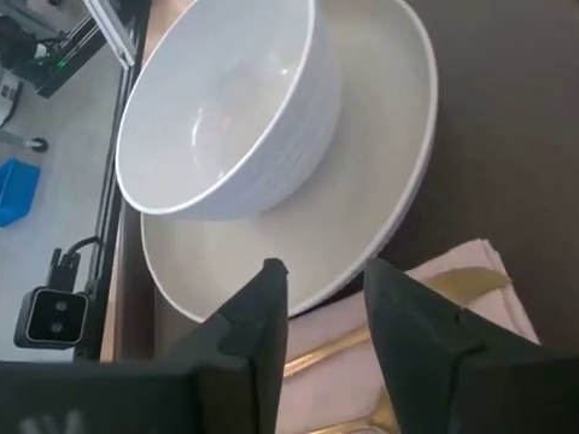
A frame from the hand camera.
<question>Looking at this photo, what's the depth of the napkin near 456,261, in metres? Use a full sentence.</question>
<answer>Along the camera's viewing axis, the napkin near 456,261 is 0.162 metres out.</answer>
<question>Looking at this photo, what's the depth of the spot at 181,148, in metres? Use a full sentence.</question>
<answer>Along the camera's viewing axis, the spot at 181,148 is 0.251 metres out.</answer>
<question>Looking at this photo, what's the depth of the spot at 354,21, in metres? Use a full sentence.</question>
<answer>Along the camera's viewing axis, the spot at 354,21 is 0.235 metres out.</answer>
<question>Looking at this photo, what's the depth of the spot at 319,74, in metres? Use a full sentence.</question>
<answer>Along the camera's viewing axis, the spot at 319,74 is 0.158 metres out.</answer>
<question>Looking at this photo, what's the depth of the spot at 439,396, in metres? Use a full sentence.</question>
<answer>Along the camera's viewing axis, the spot at 439,396 is 0.066 metres out.</answer>
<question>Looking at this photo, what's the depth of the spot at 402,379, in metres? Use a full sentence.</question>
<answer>Along the camera's viewing axis, the spot at 402,379 is 0.081 metres out.</answer>
